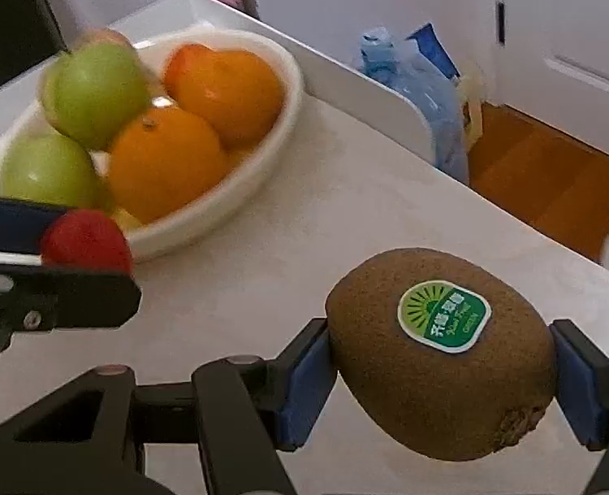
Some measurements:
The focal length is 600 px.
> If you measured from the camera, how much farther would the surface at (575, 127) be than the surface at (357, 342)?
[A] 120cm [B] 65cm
[A] 120cm
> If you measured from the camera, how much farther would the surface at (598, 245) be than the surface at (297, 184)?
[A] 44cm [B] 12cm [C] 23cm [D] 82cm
[D] 82cm
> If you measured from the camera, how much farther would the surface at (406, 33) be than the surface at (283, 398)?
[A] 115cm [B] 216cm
[A] 115cm
